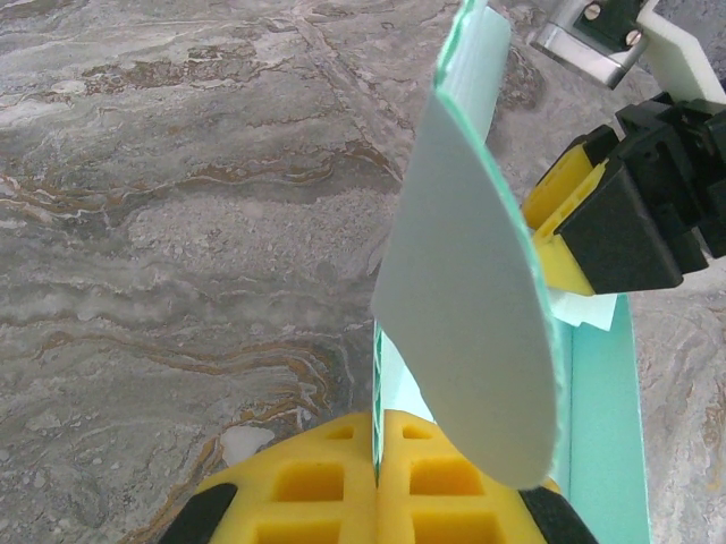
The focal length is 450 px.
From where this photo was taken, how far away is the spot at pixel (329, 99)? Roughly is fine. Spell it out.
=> thirty-two centimetres
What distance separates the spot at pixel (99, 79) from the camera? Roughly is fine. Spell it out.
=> twenty-seven centimetres
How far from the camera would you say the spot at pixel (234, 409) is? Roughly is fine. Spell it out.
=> nineteen centimetres
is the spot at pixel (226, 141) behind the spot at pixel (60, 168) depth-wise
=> yes
